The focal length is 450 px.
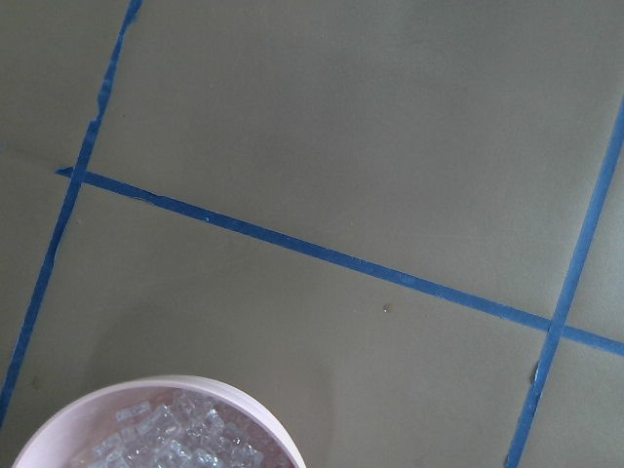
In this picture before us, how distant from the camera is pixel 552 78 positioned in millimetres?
356

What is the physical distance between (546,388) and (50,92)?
0.466 m

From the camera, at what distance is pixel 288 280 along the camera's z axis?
1.186 ft

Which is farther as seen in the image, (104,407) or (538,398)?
(538,398)

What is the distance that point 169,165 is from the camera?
0.366 m

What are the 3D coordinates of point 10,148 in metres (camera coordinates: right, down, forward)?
(-0.251, -0.069, 0.372)

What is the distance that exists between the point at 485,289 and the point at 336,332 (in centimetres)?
12.2

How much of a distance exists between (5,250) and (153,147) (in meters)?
0.150

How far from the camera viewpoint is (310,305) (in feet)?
1.183

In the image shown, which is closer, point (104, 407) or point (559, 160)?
point (104, 407)

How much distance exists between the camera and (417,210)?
0.358 m

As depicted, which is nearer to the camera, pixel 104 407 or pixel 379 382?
pixel 104 407

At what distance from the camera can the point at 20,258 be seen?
370 mm

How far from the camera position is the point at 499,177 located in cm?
35.6

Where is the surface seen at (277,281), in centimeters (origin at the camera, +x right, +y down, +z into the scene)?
(-2.9, 3.9, 36.2)

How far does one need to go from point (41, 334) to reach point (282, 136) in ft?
0.837

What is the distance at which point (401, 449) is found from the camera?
1.167ft

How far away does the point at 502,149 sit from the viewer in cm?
35.6

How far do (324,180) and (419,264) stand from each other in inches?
3.98

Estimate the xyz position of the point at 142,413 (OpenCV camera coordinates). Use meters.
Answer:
(-0.123, 0.131, 0.326)

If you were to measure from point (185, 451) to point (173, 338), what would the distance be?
0.086 metres
